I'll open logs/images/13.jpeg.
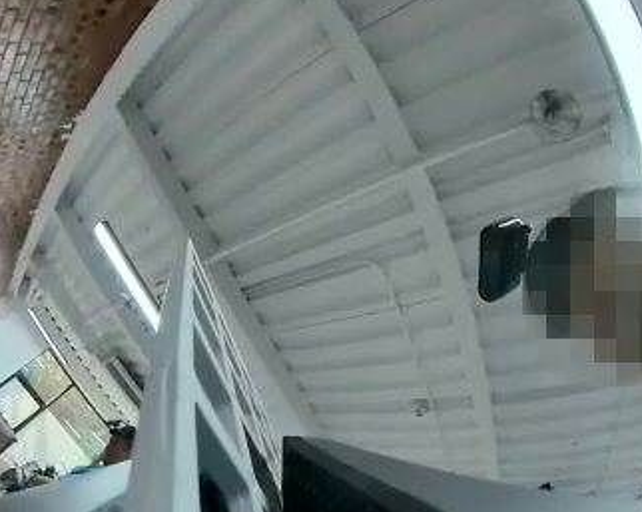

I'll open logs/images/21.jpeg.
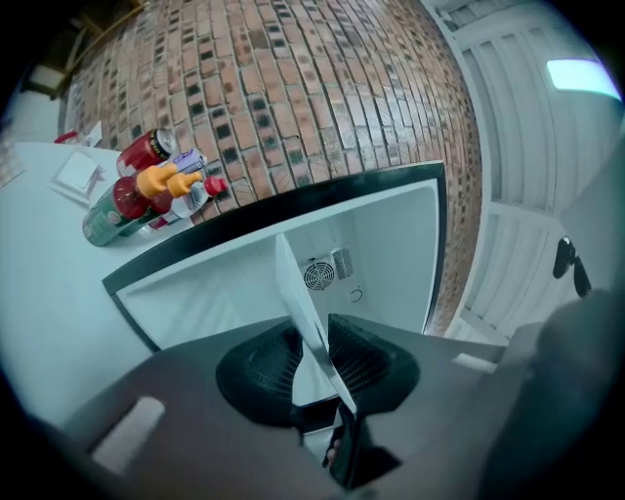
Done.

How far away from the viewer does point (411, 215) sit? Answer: The camera is 0.19 m from point (411, 215).
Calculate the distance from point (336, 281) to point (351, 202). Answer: About 0.31 m.
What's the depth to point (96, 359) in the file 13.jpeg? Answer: Estimated at 3.41 m.
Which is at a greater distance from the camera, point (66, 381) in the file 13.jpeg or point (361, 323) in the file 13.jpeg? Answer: That would be point (66, 381) in the file 13.jpeg.
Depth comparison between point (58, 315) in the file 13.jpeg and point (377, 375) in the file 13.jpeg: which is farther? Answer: Looks like point (58, 315) in the file 13.jpeg.
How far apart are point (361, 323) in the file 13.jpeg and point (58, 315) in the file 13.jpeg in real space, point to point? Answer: The distance is about 4.26 m.
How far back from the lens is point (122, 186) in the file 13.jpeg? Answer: The depth is 2.30 m.
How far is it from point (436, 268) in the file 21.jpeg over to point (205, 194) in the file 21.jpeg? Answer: Around 0.40 m.
